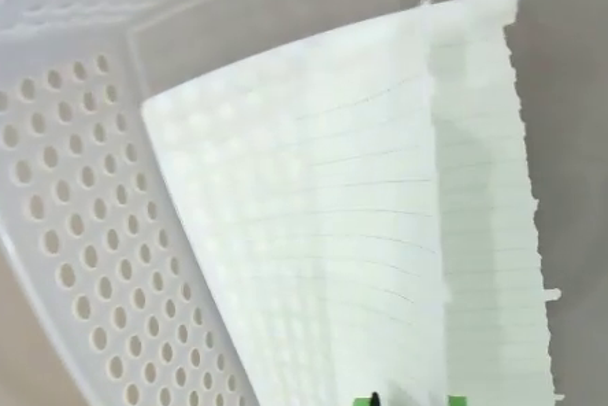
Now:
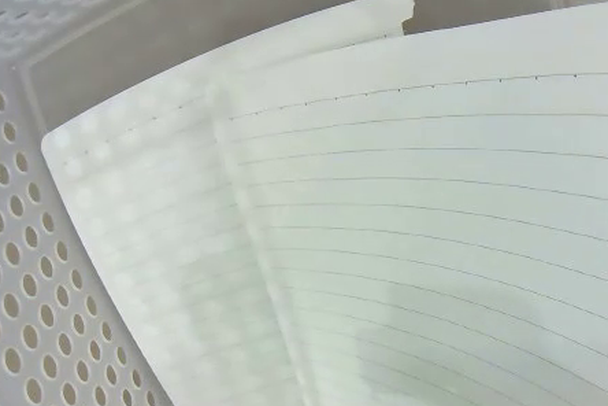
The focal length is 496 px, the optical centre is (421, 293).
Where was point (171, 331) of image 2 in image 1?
[252, 300]
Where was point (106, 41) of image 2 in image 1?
[210, 17]
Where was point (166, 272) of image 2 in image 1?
[253, 244]
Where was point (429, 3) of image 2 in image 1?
[535, 6]
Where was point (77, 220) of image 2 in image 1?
[172, 183]
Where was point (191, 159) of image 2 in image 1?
[286, 139]
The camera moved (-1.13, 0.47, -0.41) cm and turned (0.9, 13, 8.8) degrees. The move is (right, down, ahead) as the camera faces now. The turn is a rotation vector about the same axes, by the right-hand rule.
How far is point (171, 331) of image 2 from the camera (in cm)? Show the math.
Same point in image 1: (252, 300)
Lens distortion: too large to triangulate
Estimated depth ≈ 18.0 cm
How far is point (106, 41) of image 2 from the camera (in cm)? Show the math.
Same point in image 1: (210, 17)
Lens distortion: too large to triangulate
Estimated depth ≈ 12.3 cm
